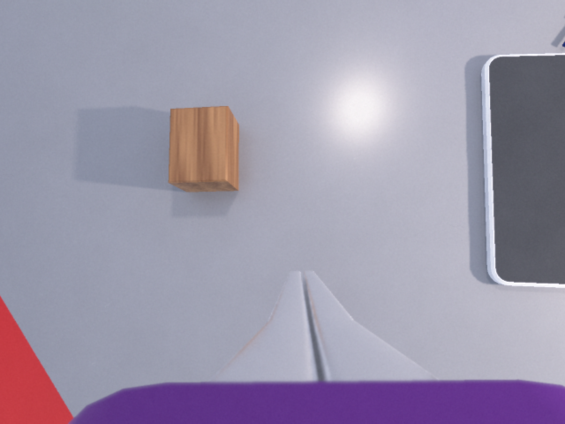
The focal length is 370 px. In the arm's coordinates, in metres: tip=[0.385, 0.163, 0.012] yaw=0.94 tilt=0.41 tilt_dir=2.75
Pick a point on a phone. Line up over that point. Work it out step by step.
Phone: pixel (548, 171)
Where the gripper would land: (307, 274)
Offset right in the image ~ 0.151 m
Offset up in the image ~ 0.062 m
Image right, in the arm's axes = (cos(yaw), sin(yaw)) = (cos(0.94), sin(0.94)) = (0.590, 0.808)
Image up, in the arm's axes = (-sin(yaw), cos(yaw)) = (-0.808, 0.590)
Move = offset right * image right + offset up * image up = 0.151 * (0.590, 0.808) + 0.062 * (-0.808, 0.590) = (0.039, 0.159) m
Goal = tip + move = (0.385, 0.163) + (0.039, 0.159) = (0.424, 0.322) m
Distance to move = sqrt(0.039**2 + 0.159**2) = 0.164 m
Lined up before moving (within 0.02 m)? 0.164 >= 0.02, so no
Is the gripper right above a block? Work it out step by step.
Block: pixel (204, 149)
Where the gripper would land: (307, 274)
Offset right in the image ~ -0.060 m
Offset up in the image ~ 0.077 m
Image right, in the arm's axes = (cos(yaw), sin(yaw)) = (cos(0.94), sin(0.94)) = (0.590, 0.808)
Image up, in the arm's axes = (-sin(yaw), cos(yaw)) = (-0.808, 0.590)
Move = offset right * image right + offset up * image up = -0.060 * (0.590, 0.808) + 0.077 * (-0.808, 0.590) = (-0.098, -0.003) m
Goal = tip + move = (0.385, 0.163) + (-0.098, -0.003) = (0.287, 0.160) m
Distance to move = sqrt((-0.098)**2 + (-0.003)**2) = 0.098 m
Lined up (within 0.02 m)? 0.098 >= 0.02, so no
